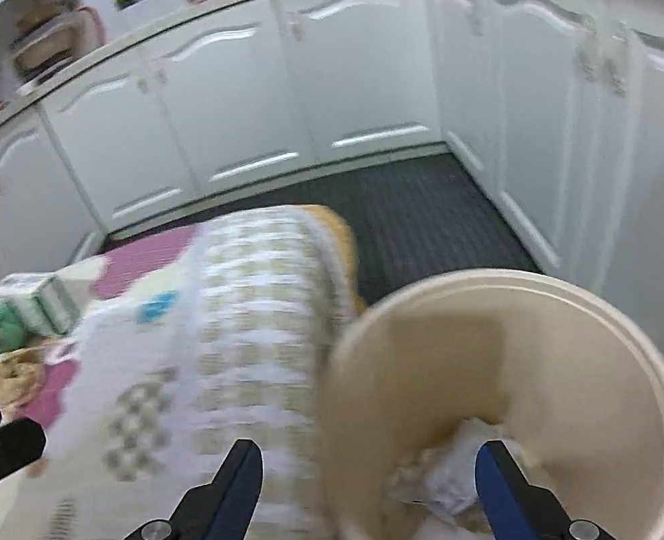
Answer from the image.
Input: what is the distance from camera to the spot at pixel (x=347, y=106) minus the distance to the spot at pixel (x=605, y=398)
Measure in meters. No need to be exact.
Output: 1.1
Input: Which one is more in the foreground, the spot at pixel (x=48, y=416) or the spot at pixel (x=373, y=108)?
Output: spot at pixel (x=48, y=416)
Input: I'd like the distance from the camera to the spot at pixel (x=125, y=359). Measure in meters. No need to be exact.
Output: 0.3
